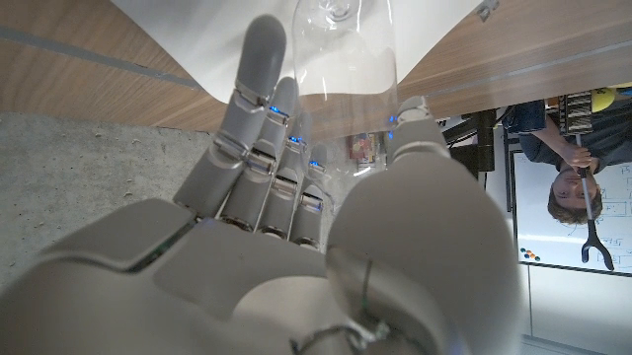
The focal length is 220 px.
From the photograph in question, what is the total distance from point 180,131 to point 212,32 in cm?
36.0

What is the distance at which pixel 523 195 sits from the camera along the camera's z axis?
158.8 cm

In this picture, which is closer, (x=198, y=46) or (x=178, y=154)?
(x=198, y=46)

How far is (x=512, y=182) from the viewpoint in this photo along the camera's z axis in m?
1.626

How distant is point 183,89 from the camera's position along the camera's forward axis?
26.5 centimetres

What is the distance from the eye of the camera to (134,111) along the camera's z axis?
32.0 cm

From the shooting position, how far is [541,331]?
1772mm

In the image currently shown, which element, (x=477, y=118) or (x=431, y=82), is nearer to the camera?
(x=431, y=82)

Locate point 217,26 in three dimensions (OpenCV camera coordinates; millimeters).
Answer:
(-64, -98, 148)

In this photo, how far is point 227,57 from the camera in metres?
0.178

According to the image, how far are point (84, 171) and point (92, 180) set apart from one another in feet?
0.053

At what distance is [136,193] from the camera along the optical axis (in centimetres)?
38.5

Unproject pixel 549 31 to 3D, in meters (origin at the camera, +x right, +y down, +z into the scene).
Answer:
(0.228, -0.135, 0.210)

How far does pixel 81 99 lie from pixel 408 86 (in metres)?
0.423

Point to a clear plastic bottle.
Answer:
[346, 59]

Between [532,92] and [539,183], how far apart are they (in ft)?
5.413

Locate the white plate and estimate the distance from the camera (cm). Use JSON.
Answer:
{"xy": [197, 59], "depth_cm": 17.6}

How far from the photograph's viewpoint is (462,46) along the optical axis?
0.223m

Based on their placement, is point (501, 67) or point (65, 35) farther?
point (501, 67)
